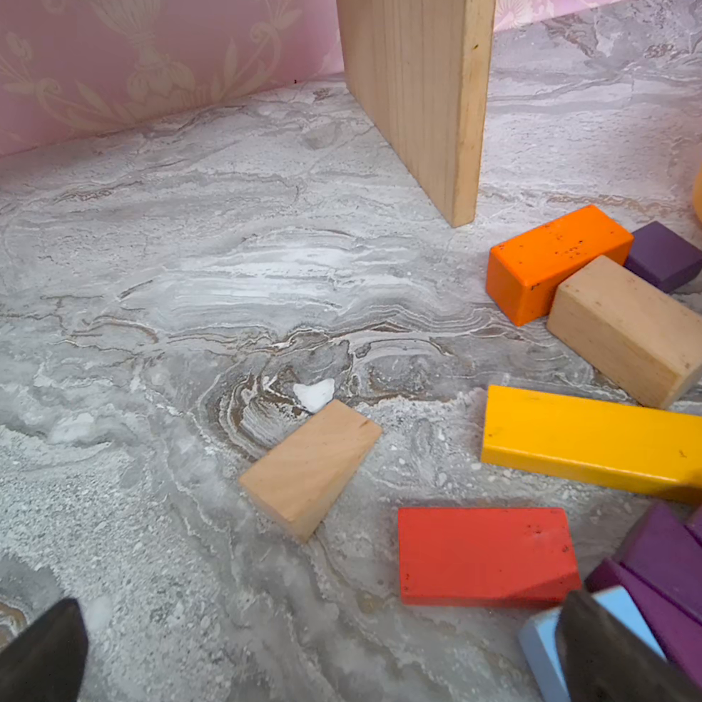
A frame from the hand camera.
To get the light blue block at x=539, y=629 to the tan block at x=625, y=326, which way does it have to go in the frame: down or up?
Up.
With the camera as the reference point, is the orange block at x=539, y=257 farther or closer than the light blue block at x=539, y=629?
Farther.
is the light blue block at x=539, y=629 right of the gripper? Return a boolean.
True
